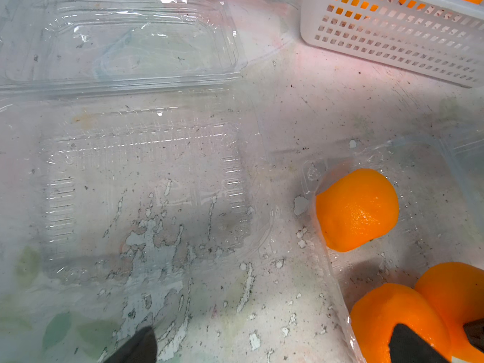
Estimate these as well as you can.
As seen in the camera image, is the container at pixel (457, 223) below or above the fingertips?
Above.
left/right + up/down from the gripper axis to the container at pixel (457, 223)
Right: 8.5 in; down: 2.7 in.
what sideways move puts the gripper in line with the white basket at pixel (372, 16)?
Right: 4.3 in.
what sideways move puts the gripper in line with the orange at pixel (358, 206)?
Right: 2.6 in.
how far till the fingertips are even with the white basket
10.1 in.
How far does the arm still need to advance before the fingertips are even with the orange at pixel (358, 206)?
4.0 in.
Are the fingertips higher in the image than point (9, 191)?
No.
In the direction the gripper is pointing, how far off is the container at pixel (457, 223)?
6.8 in.
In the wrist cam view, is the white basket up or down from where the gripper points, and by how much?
Up: 5.1 in.
